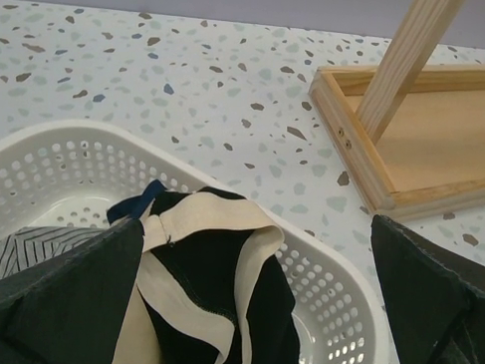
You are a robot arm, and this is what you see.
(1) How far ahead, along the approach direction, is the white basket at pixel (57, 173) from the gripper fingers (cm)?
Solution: 15.5
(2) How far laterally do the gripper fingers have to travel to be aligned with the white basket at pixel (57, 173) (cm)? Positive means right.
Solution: -20.2
